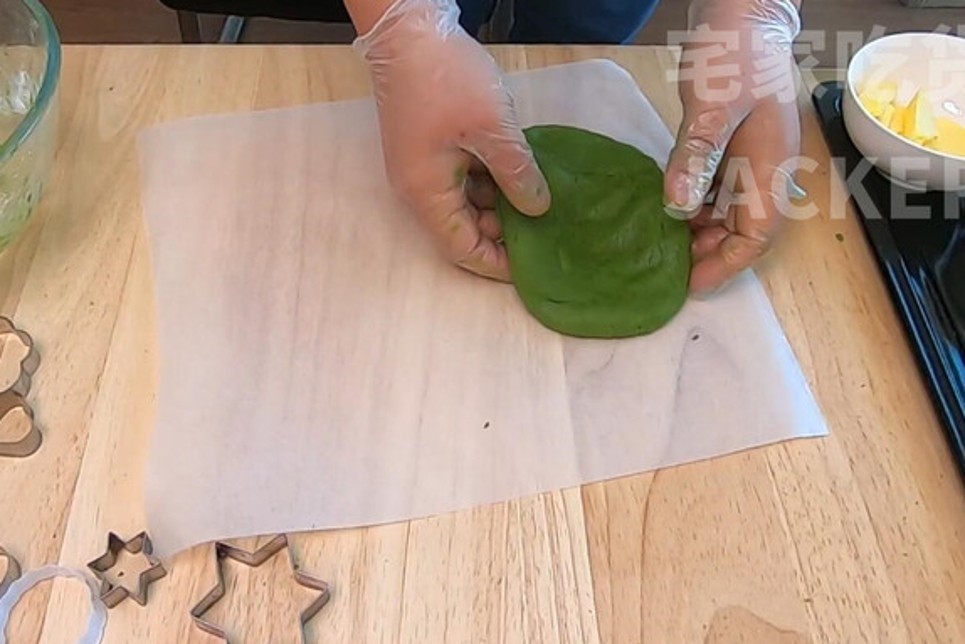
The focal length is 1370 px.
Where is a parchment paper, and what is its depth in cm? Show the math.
Location: (407, 338)
Edge pixels: (160, 308), (806, 389)
Span in pixels = √((806 - 160)² + (389 - 308)²) = 651 px
True span ≈ 33.4 cm
Depth = focal length × true span / span in pixels = 1370 × 33.4 / 651 = 70.3 cm
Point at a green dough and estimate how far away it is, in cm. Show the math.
Location: (597, 239)
Edge pixels: (562, 126), (626, 335)
Span in pixels = √((626 - 562)² + (335 - 126)²) = 219 px
True span ≈ 11.7 cm
Depth = focal length × true span / span in pixels = 1370 × 11.7 / 219 = 73.2 cm
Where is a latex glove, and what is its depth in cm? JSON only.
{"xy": [733, 121], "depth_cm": 73.1}
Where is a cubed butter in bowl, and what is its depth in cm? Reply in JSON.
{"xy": [945, 111], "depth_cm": 78.2}
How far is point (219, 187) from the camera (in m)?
0.774
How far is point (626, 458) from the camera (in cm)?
66.6
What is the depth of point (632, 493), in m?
0.654
